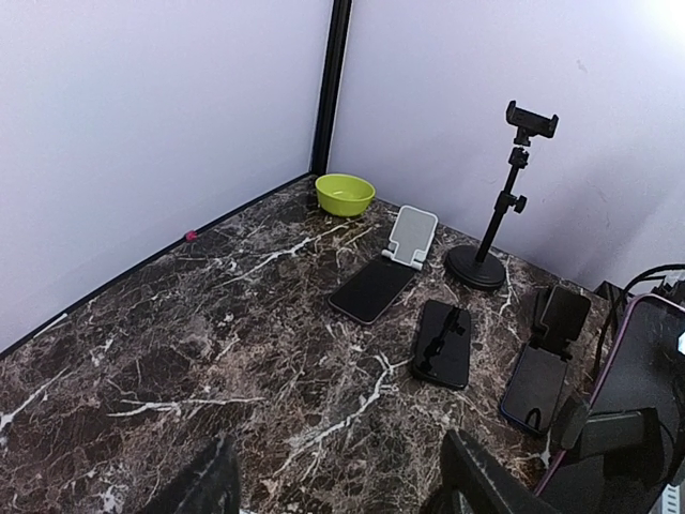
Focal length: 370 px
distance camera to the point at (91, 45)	315 mm
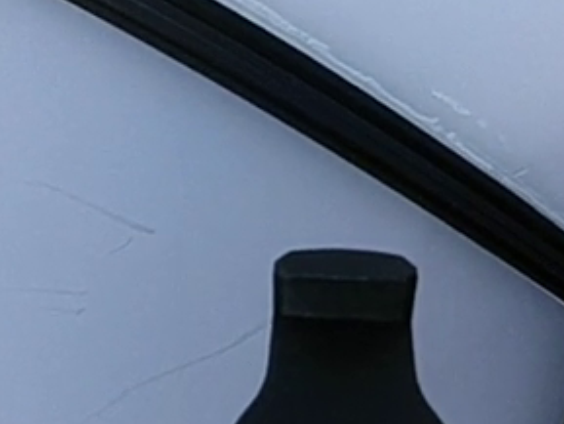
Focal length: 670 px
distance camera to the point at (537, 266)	418 mm
